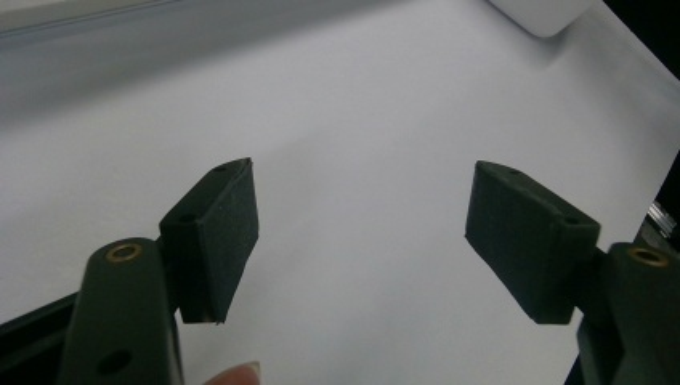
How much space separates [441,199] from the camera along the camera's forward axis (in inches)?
8.57

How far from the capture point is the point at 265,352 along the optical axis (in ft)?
0.483

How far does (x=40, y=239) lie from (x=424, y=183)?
0.190m

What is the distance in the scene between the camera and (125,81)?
17.0cm

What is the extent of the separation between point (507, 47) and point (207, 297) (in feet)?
1.110

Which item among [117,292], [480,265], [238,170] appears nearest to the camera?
[117,292]

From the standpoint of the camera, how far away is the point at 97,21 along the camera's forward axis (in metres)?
0.176

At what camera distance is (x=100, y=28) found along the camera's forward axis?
17.5 cm

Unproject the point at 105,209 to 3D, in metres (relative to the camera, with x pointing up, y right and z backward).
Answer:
(-0.007, -0.098, -0.145)

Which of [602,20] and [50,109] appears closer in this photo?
[50,109]

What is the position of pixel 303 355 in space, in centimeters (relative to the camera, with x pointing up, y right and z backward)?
(-7.2, -1.5, -15.2)

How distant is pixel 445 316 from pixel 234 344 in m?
0.109

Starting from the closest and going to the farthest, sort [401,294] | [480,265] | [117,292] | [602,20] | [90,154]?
[117,292] < [90,154] < [401,294] < [480,265] < [602,20]

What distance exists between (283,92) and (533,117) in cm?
21.3

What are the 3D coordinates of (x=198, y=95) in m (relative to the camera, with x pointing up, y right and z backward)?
(0.051, -0.074, -0.182)

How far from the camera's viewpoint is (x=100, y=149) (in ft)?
0.504

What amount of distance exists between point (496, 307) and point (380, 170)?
0.104 metres

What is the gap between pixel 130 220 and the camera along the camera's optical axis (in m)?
0.147

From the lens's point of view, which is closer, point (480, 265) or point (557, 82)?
point (480, 265)

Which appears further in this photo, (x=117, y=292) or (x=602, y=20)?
(x=602, y=20)

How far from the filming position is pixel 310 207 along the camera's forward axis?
0.596ft

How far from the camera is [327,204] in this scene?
18.6 centimetres

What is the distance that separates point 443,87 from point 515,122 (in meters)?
0.069
